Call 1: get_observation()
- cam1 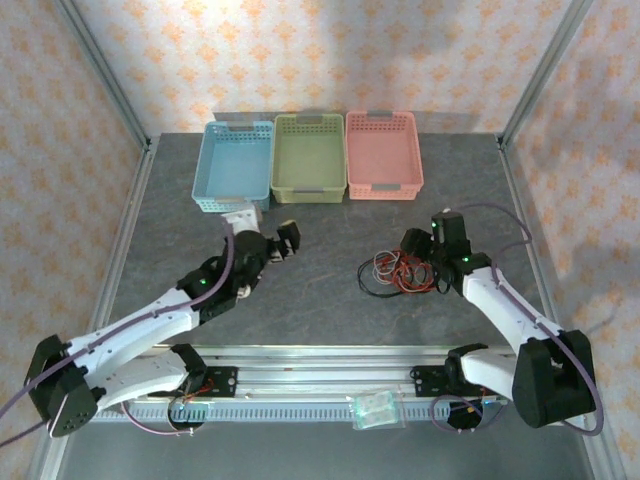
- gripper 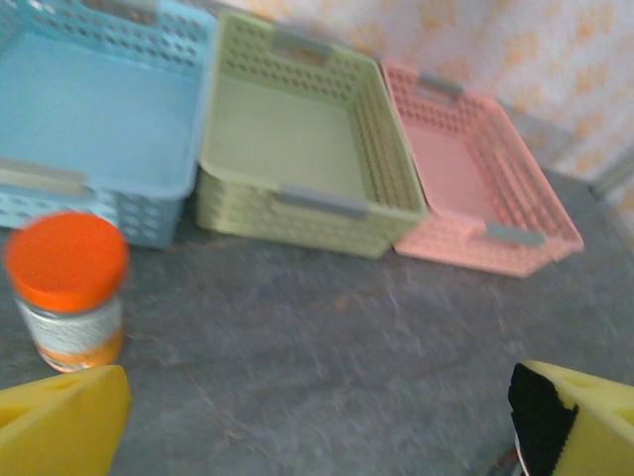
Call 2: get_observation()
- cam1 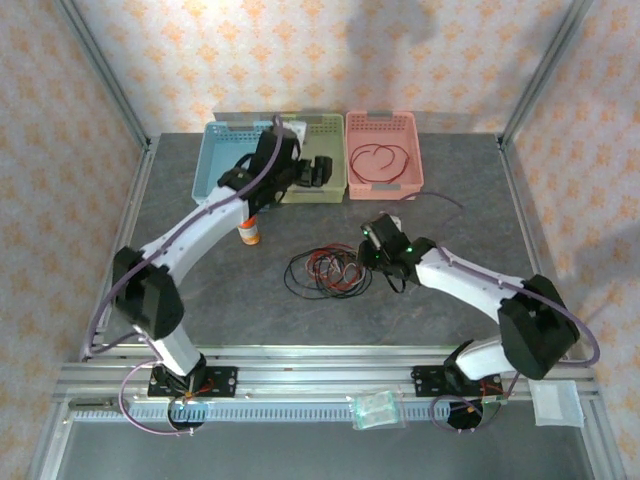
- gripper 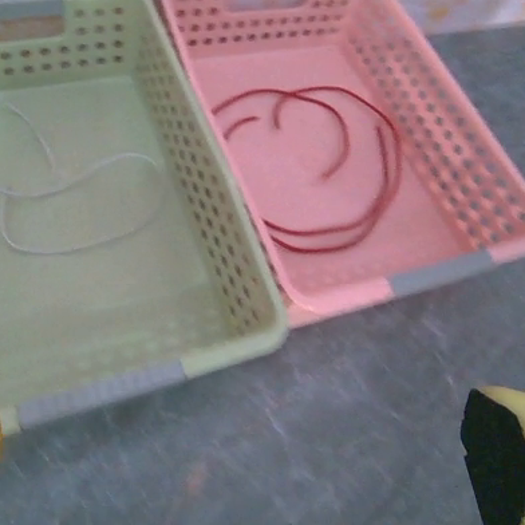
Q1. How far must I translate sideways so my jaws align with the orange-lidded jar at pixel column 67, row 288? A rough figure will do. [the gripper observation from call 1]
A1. 0.12 meters left

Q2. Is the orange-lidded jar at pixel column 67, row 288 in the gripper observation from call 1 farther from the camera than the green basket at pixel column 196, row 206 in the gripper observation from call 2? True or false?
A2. false

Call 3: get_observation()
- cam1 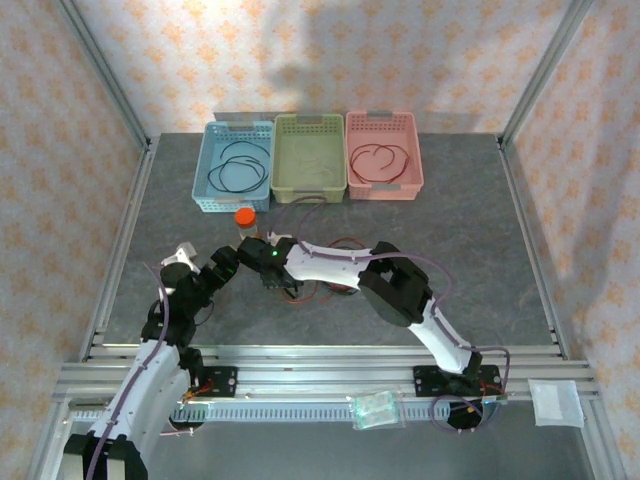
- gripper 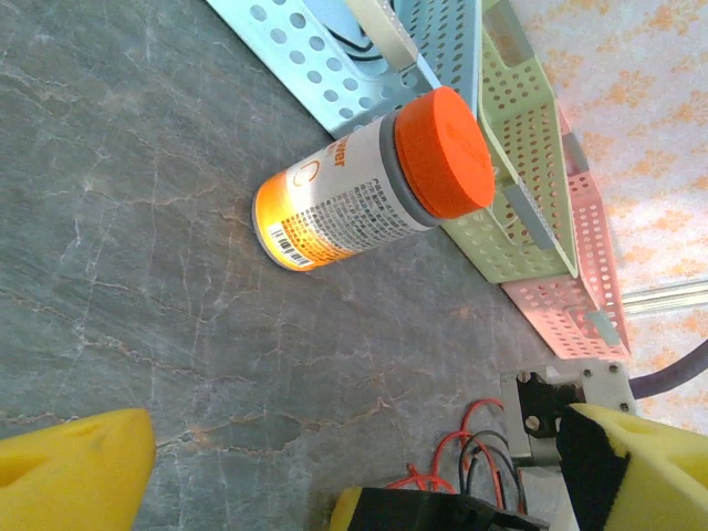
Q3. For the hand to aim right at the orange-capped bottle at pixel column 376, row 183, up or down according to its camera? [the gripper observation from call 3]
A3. up

